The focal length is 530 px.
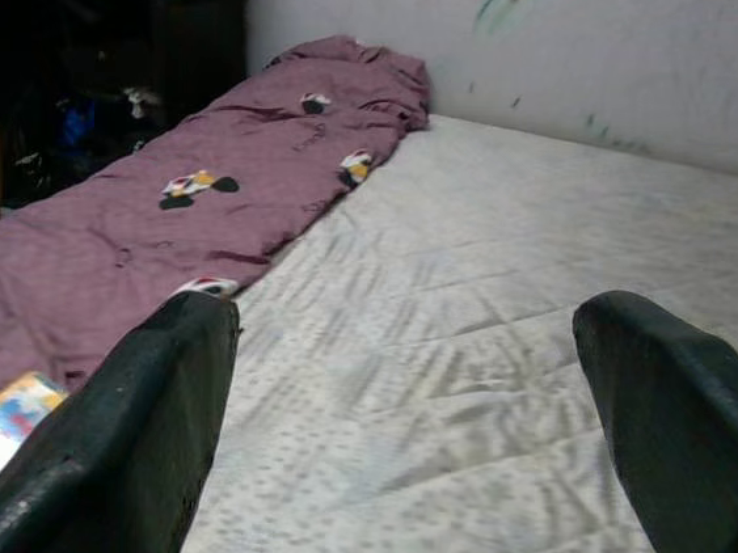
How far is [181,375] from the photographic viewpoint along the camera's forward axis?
0.072 m

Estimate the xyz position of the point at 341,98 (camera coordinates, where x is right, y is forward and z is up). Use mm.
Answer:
(-65, 1248, 414)

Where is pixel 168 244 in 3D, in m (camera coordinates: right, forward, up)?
(-0.295, 0.784, 0.047)

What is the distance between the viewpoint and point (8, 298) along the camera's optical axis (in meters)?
0.666

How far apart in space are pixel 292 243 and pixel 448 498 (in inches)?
18.57

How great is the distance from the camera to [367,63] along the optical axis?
133.9 centimetres

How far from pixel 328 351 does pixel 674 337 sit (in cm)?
58.8

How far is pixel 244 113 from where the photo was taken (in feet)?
3.888

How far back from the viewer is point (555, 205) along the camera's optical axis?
1.015 m

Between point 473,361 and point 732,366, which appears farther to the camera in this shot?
point 473,361

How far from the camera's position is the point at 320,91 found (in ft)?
4.122

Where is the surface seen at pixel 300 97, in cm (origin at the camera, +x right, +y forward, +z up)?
(-15.8, 123.3, 41.2)

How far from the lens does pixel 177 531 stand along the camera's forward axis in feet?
0.248

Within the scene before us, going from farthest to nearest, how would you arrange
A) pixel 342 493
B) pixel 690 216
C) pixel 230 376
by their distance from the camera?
pixel 690 216 > pixel 342 493 > pixel 230 376

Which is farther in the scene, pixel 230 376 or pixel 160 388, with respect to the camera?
pixel 230 376

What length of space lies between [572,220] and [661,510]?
3.151 ft

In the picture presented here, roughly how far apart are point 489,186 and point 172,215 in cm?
59.5

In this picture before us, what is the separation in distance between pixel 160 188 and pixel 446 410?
25.32 inches

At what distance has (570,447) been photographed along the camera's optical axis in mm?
560

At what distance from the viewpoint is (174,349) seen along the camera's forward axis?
0.236 feet

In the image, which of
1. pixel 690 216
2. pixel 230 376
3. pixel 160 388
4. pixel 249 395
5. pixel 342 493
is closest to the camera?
pixel 160 388

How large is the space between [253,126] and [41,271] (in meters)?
0.571
